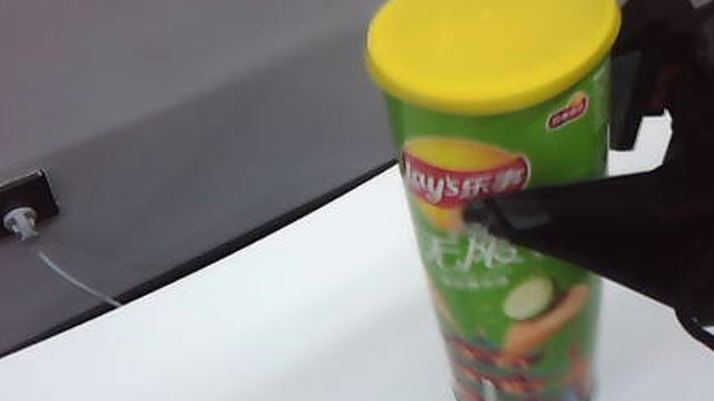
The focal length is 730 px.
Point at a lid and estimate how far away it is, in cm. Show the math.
Position in the image: (491, 34)
Edges: (369, 63), (618, 8)
Span in the image = sqrt((618 - 369)**2 + (63 - 8)**2) = 255 px
Physical span ~ 7.8 cm
Distance = focal length * physical span / span in the image = 730 * 7.8 / 255 = 22.3 cm
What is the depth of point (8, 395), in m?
0.425
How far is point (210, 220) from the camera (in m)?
1.071
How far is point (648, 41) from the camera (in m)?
0.268
